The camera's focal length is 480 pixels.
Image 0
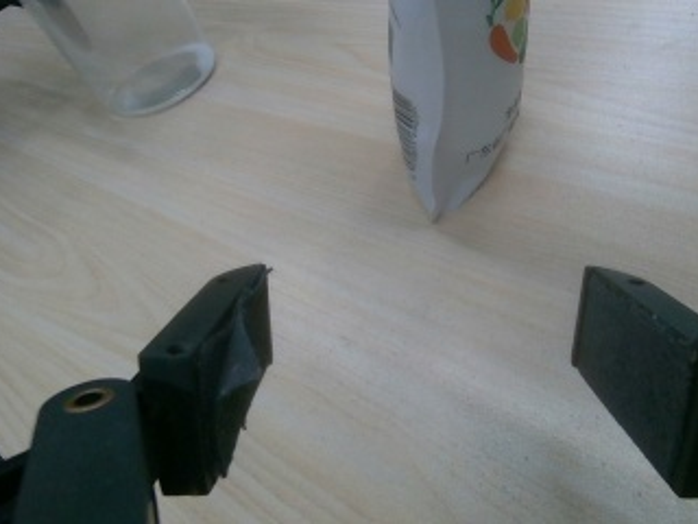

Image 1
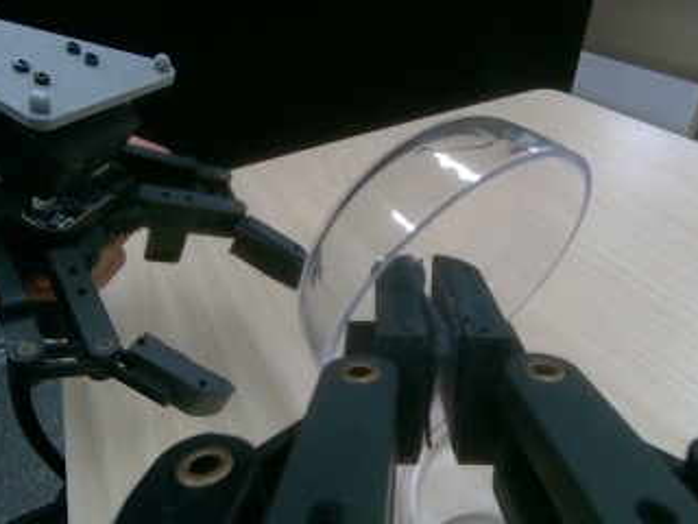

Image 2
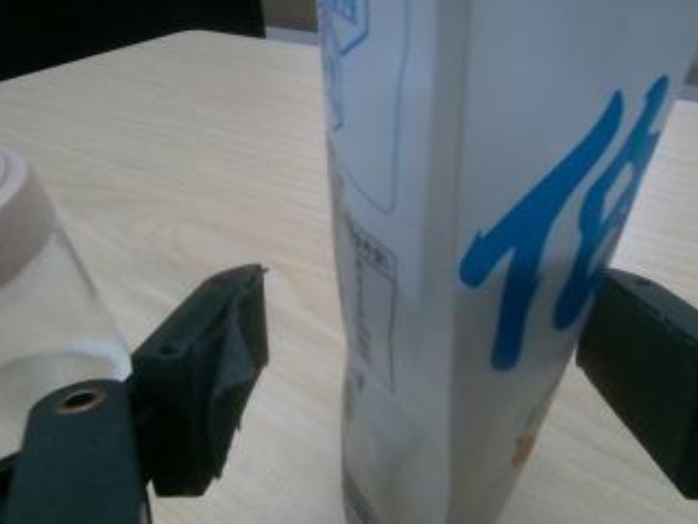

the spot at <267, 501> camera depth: 0.150 metres.
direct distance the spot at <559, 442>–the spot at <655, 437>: 0.094 metres.
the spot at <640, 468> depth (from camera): 0.148 metres.
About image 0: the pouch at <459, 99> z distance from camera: 0.149 metres.
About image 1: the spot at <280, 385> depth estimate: 0.278 metres.
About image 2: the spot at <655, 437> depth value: 0.073 metres.
